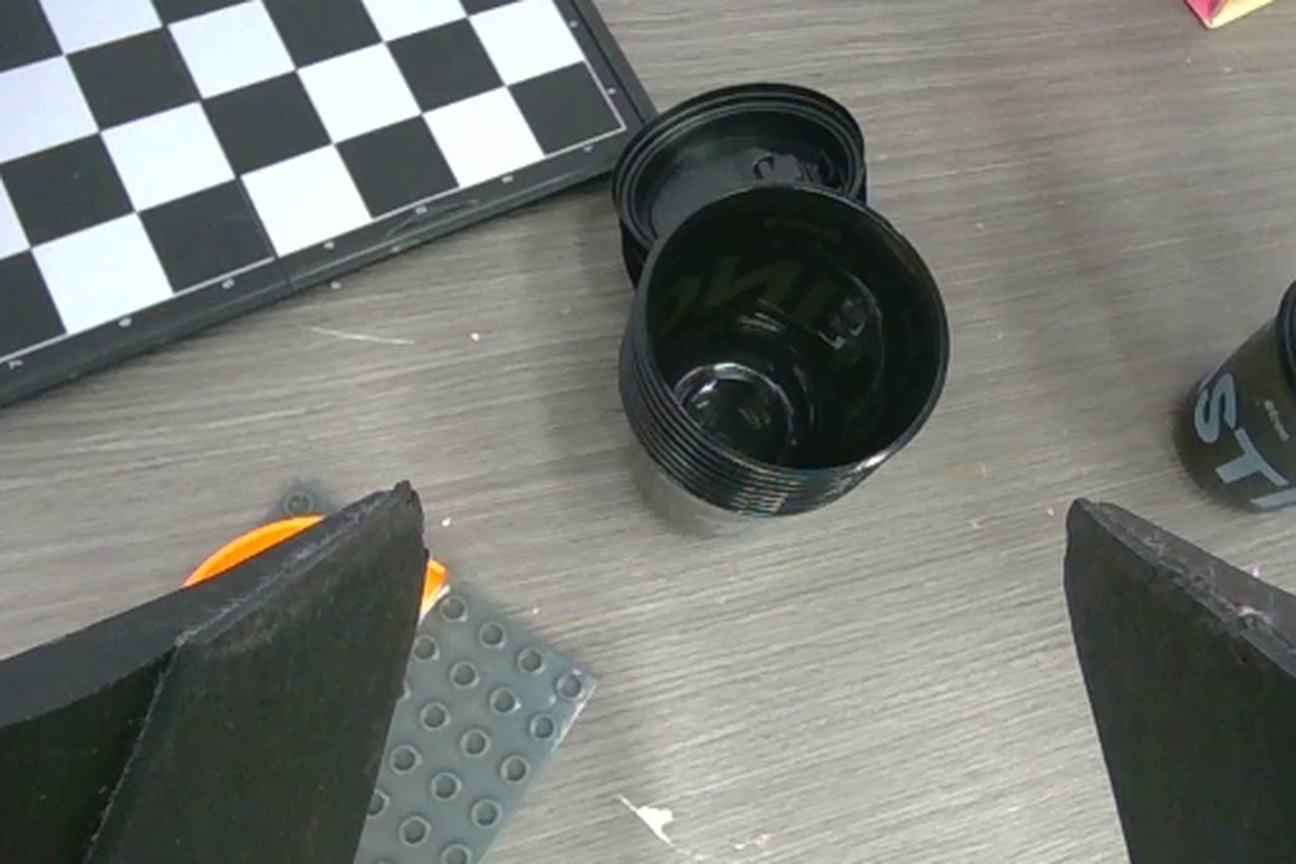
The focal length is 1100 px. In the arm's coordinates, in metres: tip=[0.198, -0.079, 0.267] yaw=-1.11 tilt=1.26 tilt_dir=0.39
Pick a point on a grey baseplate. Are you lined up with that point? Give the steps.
Grey baseplate: pixel (496, 690)
Where the gripper would land if lowered vertically: (591, 708)
Error right in the picture ≈ -0.034 m
Error up in the picture ≈ 0.004 m
Picture right, in the arm's axes = (cos(yaw), sin(yaw)) = (cos(-1.11), sin(-1.11)) = (0.445, -0.896)
Picture up, in the arm's axes = (-sin(yaw), cos(yaw)) = (0.896, 0.445)
Move = error right × picture right + error up × picture up = -0.034 × (0.445, -0.896) + 0.004 × (0.896, 0.445) = (-0.012, 0.032) m
Target = tip + move = (0.198, -0.079) + (-0.012, 0.032) = (0.186, -0.047) m
Distance to move = √((-0.012)² + 0.032²) = 0.034 m
Lined up (within 0.02 m)? 0.034 ≥ 0.02, so no
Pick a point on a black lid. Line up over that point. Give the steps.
Black lid: pixel (749, 135)
Where the gripper would land if lowered vertically: (591, 708)
Error right in the picture ≈ 0.042 m
Error up in the picture ≈ 0.207 m
Picture right, in the arm's axes = (cos(yaw), sin(yaw)) = (cos(-1.11), sin(-1.11)) = (0.445, -0.896)
Picture up, in the arm's axes = (-sin(yaw), cos(yaw)) = (0.896, 0.445)
Move = error right × picture right + error up × picture up = 0.042 × (0.445, -0.896) + 0.207 × (0.896, 0.445) = (0.204, 0.054) m
Target = tip + move = (0.198, -0.079) + (0.204, 0.054) = (0.402, -0.025) m
Distance to move = √(0.204² + 0.054²) = 0.211 m
Lined up before moving (within 0.02 m)? 0.211 ≥ 0.02, so no
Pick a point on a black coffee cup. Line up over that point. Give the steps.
Black coffee cup: pixel (786, 324)
Where the gripper would land if lowered vertically: (591, 708)
Error right in the picture ≈ 0.052 m
Error up in the picture ≈ 0.119 m
Picture right, in the arm's axes = (cos(yaw), sin(yaw)) = (cos(-1.11), sin(-1.11)) = (0.445, -0.896)
Picture up, in the arm's axes = (-sin(yaw), cos(yaw)) = (0.896, 0.445)
Move = error right × picture right + error up × picture up = 0.052 × (0.445, -0.896) + 0.119 × (0.896, 0.445) = (0.130, 0.006) m
Target = tip + move = (0.198, -0.079) + (0.130, 0.006) = (0.328, -0.073) m
Distance to move = √(0.130² + 0.006²) = 0.130 m
Lined up before moving (within 0.02 m)? 0.130 ≥ 0.02, so no
